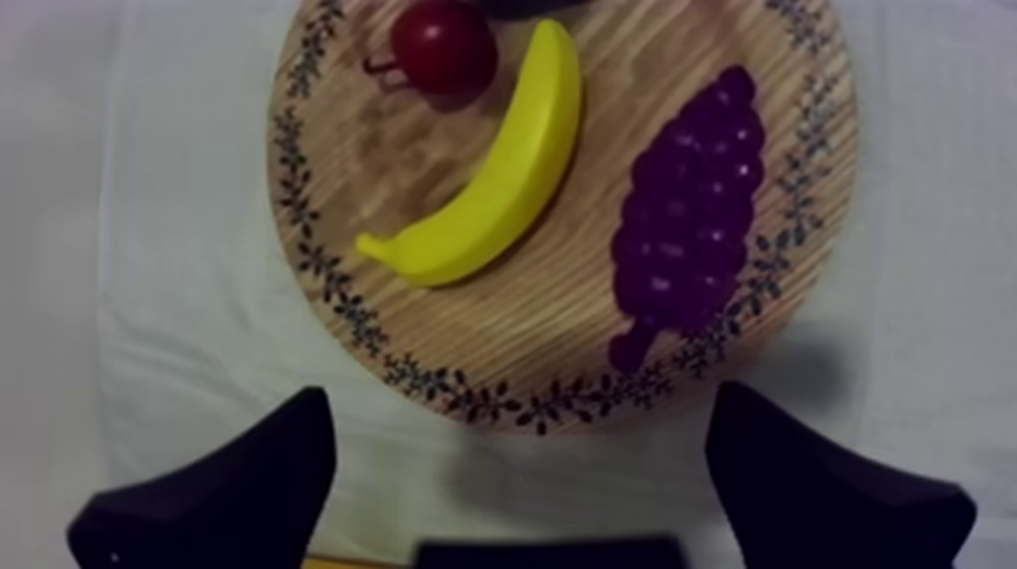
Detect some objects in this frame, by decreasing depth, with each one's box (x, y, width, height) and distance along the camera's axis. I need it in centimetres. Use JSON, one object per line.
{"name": "round wooden board", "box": [268, 0, 589, 434], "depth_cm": 30.0}
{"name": "red toy cherry", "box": [365, 0, 133, 97], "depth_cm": 25.9}
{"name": "yellow toy banana", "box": [356, 20, 227, 268], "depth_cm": 25.5}
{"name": "purple toy grapes", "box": [608, 67, 158, 307], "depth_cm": 21.1}

